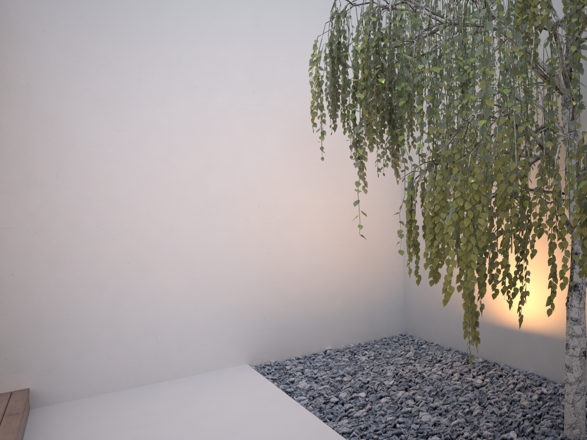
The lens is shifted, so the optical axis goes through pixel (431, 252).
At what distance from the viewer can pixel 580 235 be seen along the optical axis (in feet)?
4.62

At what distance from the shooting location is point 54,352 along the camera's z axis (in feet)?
9.99

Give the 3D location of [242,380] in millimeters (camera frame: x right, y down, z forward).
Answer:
(-1292, 896, 3385)

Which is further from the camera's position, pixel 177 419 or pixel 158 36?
pixel 158 36

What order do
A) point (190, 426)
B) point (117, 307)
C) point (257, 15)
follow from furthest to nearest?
point (257, 15) > point (117, 307) > point (190, 426)

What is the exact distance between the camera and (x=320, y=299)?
4102 mm

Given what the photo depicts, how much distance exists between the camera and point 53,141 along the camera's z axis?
2.99 m

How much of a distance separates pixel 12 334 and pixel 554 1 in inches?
152

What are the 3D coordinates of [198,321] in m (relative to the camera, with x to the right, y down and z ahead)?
(-1.68, 0.50, 3.54)

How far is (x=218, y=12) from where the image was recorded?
3517 mm

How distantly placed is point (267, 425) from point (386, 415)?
65 cm

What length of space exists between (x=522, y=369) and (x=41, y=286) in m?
3.18

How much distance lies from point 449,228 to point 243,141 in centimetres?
287

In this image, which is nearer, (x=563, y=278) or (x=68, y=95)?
(x=563, y=278)

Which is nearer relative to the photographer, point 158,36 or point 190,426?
point 190,426

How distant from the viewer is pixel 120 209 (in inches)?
127

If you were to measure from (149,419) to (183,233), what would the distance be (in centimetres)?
131

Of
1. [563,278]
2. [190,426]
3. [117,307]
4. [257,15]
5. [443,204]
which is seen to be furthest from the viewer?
[257,15]

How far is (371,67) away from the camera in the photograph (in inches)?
72.6

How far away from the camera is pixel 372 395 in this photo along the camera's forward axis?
3.05 m

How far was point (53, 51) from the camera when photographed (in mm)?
2973

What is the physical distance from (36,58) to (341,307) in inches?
105

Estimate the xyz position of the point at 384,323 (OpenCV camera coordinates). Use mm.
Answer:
(-401, 662, 4500)
